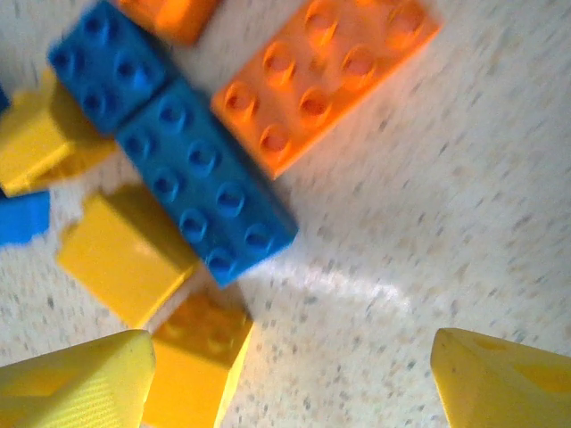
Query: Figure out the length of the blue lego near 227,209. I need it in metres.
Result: Looks like 0.062 metres.
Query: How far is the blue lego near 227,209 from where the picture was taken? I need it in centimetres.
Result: It's 11.4 centimetres away.
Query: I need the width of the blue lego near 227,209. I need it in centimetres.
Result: The blue lego near 227,209: about 3.2 centimetres.
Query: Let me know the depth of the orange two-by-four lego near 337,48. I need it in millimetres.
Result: It's roughly 99 millimetres from the lens.
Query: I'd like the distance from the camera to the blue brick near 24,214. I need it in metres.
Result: 0.138 metres or so.
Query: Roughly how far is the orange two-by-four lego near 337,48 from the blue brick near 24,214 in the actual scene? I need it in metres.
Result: Approximately 0.134 metres.
